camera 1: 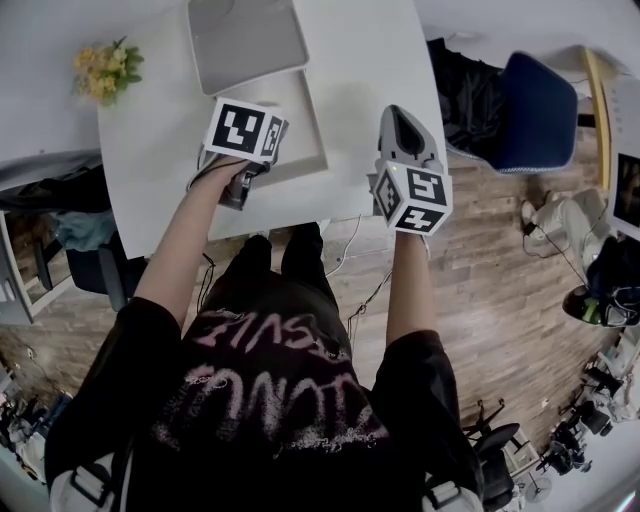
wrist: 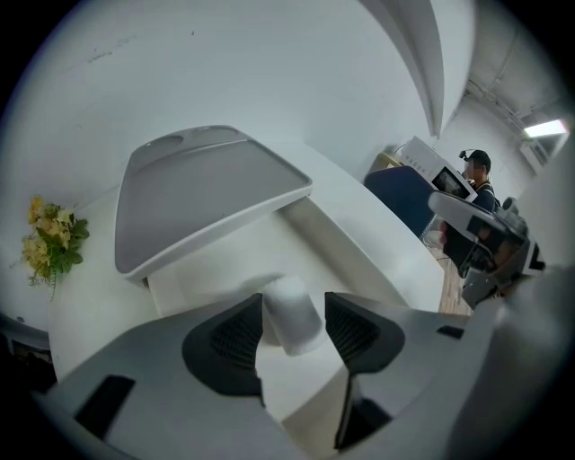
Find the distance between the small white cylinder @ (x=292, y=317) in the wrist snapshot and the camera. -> around 3.4 in
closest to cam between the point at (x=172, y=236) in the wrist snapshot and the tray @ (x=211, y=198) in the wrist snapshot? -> the point at (x=172, y=236) in the wrist snapshot
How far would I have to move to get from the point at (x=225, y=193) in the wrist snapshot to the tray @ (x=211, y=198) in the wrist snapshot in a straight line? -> around 0.5 in
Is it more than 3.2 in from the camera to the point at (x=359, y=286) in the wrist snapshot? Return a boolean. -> true
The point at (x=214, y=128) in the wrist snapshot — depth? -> around 8.1 in
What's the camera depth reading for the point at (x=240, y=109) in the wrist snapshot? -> around 10.0 in
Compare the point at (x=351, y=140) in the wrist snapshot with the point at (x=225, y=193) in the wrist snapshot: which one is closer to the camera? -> the point at (x=225, y=193) in the wrist snapshot
